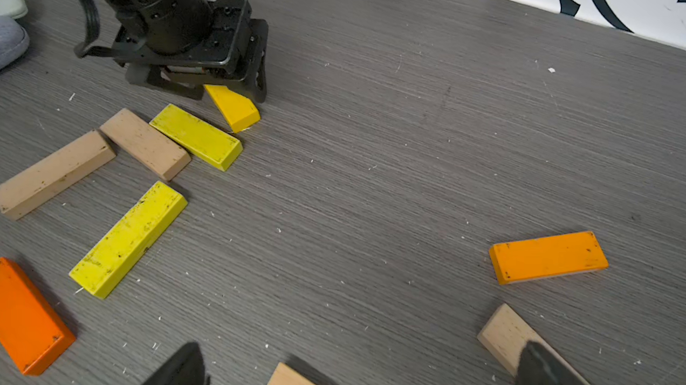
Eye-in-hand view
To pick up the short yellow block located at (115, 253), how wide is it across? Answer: 3.3 cm
